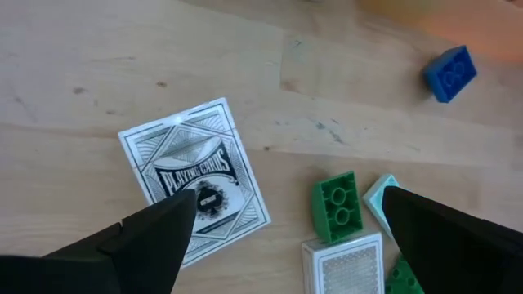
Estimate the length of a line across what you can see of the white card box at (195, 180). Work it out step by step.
True span ~ 8.8 cm
Opposite edges: (171, 115), (220, 247)
Apparent span = sqrt((220 - 171)**2 + (247 - 115)**2) = 141 px
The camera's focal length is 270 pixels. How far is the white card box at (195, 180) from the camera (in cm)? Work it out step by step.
Depth = focal length * true span / apparent span = 270 * 8.8 / 141 = 16.9 cm
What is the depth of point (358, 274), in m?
0.210
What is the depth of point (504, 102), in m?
0.295
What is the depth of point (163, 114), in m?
0.172
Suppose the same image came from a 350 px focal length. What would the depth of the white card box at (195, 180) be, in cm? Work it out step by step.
Depth = focal length * true span / apparent span = 350 * 8.8 / 141 = 21.8 cm
